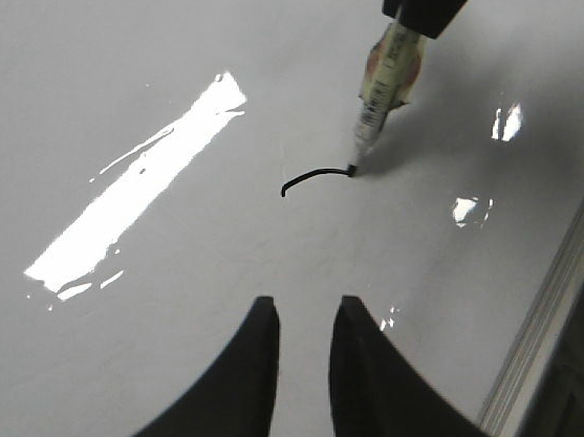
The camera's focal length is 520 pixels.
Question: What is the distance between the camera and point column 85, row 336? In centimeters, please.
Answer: Approximately 25.0 centimeters

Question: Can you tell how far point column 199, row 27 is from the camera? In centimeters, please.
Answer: Approximately 32.4 centimeters

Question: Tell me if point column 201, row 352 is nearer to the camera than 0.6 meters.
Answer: Yep

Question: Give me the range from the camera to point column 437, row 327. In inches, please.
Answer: Approximately 10.4 inches

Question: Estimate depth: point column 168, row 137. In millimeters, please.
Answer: Approximately 292 millimeters

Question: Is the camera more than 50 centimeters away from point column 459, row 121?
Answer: Nope

